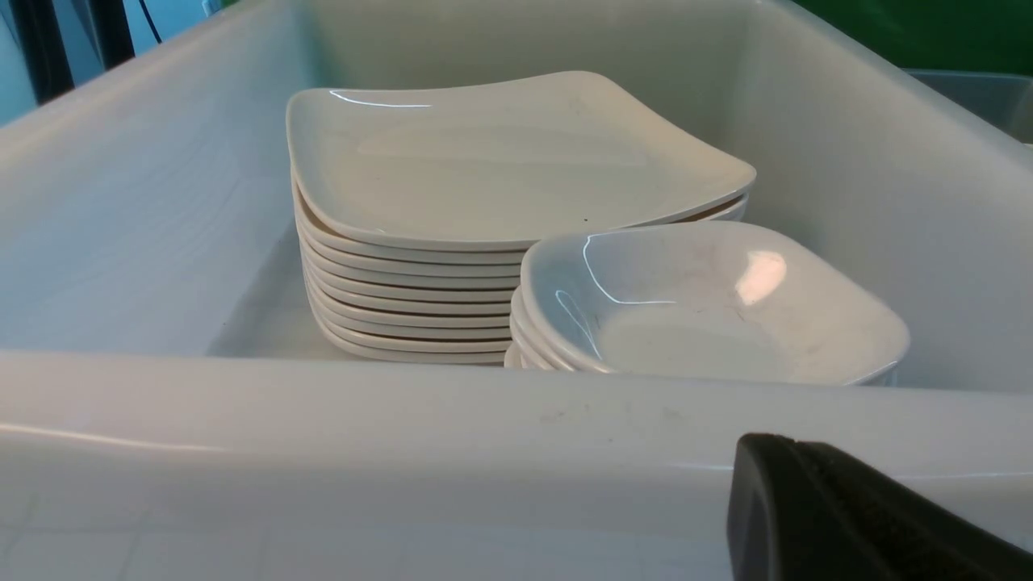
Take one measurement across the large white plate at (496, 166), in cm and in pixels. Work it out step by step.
Real span ≈ 24.6 cm
Opposite edges: (297, 177), (715, 149)
Span in the image = √((715 − 297)² + (177 − 149)²) = 419 px
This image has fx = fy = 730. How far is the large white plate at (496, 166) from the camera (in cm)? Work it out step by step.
Depth = focal length × real span / span in the image = 730 × 24.6 / 419 = 42.9 cm
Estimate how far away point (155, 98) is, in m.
0.358
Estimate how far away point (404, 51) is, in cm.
59.0
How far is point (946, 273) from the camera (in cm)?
28.9
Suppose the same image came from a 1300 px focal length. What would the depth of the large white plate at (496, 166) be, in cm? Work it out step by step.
Depth = focal length × real span / span in the image = 1300 × 24.6 / 419 = 76.3 cm
